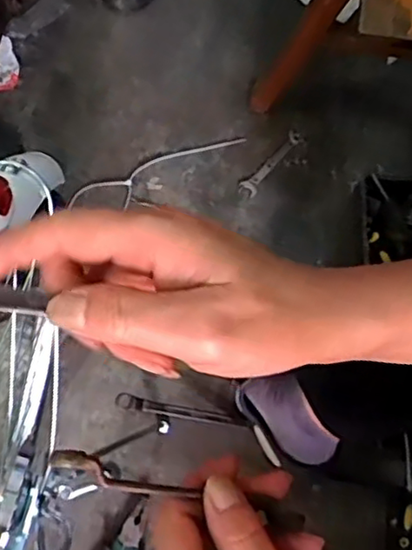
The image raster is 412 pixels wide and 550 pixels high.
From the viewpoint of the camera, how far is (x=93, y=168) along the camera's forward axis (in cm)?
98.7

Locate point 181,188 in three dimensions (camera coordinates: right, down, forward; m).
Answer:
(-0.040, -0.139, 0.981)

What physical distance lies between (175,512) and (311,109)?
0.830 meters

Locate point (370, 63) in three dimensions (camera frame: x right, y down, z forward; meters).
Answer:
(0.266, -0.344, 1.015)

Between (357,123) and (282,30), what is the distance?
0.725ft

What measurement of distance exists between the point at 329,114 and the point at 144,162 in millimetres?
315

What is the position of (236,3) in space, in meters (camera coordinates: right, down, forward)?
(0.055, -0.490, 1.102)

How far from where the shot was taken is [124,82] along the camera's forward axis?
1.004 metres

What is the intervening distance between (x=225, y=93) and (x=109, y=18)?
9.64 inches

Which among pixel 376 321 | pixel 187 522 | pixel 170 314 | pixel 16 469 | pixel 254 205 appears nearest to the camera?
pixel 170 314

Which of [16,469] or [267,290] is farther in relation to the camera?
[16,469]

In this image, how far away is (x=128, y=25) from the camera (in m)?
1.046

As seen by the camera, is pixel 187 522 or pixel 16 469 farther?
pixel 16 469

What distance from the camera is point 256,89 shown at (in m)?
1.028

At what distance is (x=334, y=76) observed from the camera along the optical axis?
1.038m

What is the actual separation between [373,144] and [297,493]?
0.545m

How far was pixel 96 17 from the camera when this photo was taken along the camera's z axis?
1.049m

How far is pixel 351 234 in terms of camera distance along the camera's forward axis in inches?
39.00

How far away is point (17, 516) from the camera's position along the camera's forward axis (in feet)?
1.834

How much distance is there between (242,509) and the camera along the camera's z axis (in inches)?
12.12

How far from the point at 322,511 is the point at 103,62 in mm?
761

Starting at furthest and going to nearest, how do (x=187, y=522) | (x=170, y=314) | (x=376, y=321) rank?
(x=187, y=522), (x=376, y=321), (x=170, y=314)

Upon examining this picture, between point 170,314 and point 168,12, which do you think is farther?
point 168,12
